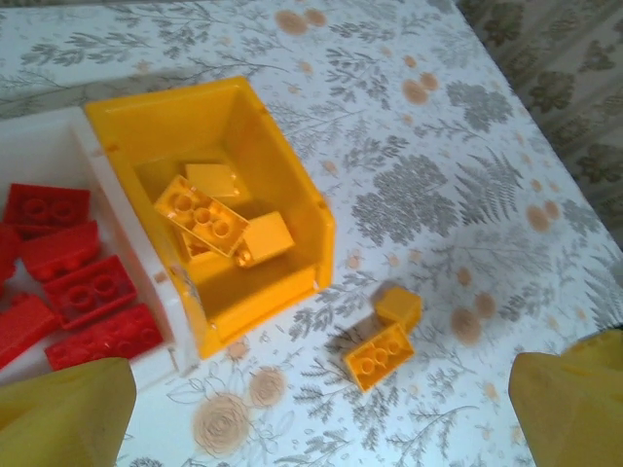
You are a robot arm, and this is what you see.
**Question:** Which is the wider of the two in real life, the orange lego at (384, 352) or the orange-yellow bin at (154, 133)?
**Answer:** the orange-yellow bin

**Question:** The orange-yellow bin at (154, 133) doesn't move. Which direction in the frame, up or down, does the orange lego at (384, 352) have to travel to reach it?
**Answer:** up

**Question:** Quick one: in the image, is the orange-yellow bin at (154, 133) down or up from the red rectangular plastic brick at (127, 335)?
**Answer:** up

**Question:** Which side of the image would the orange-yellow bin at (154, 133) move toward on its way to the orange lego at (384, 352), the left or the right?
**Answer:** right

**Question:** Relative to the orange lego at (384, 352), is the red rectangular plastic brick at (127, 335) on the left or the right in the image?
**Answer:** left

